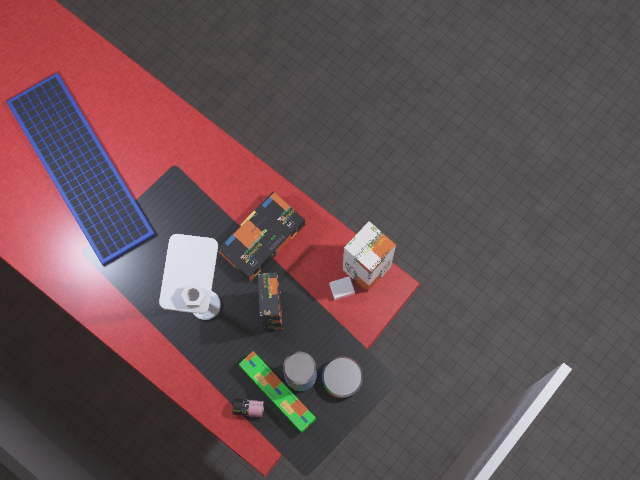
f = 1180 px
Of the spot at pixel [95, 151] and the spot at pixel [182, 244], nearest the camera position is the spot at pixel [182, 244].
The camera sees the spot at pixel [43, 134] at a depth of 2.57 m.
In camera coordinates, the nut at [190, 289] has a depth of 2.16 m.
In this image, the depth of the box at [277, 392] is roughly 2.41 m.
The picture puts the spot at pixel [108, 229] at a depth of 2.51 m.
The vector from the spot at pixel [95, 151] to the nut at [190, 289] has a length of 0.55 m.
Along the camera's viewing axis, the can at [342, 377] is 2.42 m out.
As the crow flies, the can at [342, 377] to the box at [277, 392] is 0.14 m.
